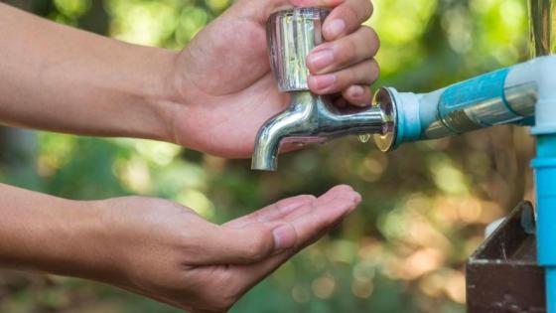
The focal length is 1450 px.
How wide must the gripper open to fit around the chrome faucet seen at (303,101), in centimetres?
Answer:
9.0
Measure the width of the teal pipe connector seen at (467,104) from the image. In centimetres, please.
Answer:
2.7
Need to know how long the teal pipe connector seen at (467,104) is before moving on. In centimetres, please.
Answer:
10.5
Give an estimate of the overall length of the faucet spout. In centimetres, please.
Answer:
8.8
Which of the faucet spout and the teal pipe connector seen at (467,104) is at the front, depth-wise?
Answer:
teal pipe connector
